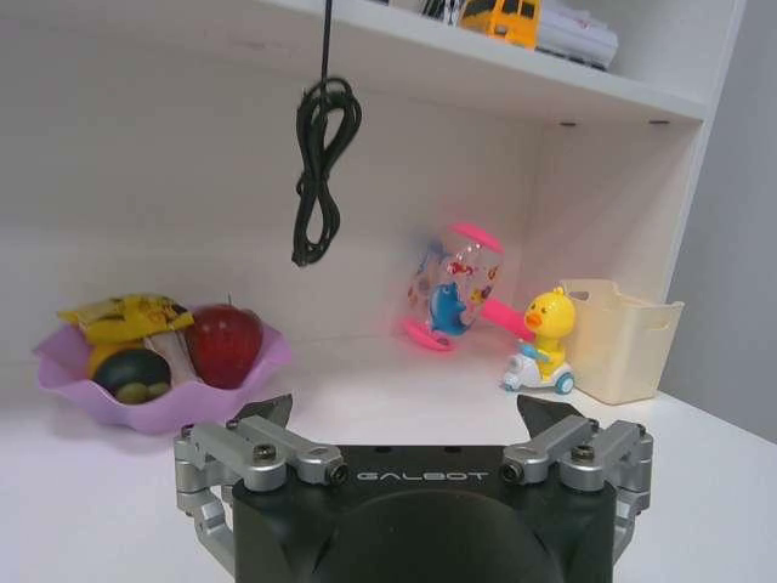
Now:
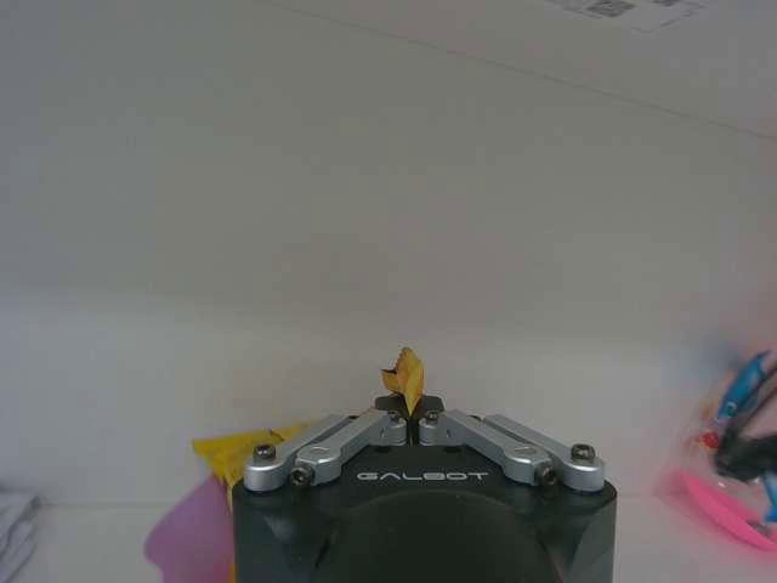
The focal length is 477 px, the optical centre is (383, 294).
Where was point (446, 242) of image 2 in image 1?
[210, 175]
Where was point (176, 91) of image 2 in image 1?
out of view
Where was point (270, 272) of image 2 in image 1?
[90, 201]
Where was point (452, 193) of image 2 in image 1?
[208, 143]
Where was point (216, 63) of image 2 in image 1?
[24, 66]
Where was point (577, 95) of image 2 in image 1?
[282, 76]
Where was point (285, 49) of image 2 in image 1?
[73, 55]
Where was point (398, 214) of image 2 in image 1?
[174, 158]
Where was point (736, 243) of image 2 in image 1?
[412, 165]
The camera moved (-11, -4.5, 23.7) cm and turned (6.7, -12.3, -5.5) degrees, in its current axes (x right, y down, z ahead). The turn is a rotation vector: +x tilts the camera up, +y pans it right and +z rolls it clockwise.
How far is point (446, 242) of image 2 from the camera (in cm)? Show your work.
Same point in image 1: (210, 175)
Lens distortion: small
With the camera's turn undone = (210, 175) rotated by (-6.7, 12.3, 5.5) degrees = (330, 227)
Parallax in x = 330 - 446 = -116 px
Pixels from centre = 330 - 383 = -53 px
Depth = (focal length · move right - pixels from centre · move ahead) / parallax = (477 · (-11) - (-53) · 23.7) / (-116) = (-5247 - (-1256.1)) / (-116) = -3990.9 / (-116) = 34.4 cm
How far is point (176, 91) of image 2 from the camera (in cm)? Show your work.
Same point in image 1: out of view, so can't triangulate
Depth ≈ 27.4 cm
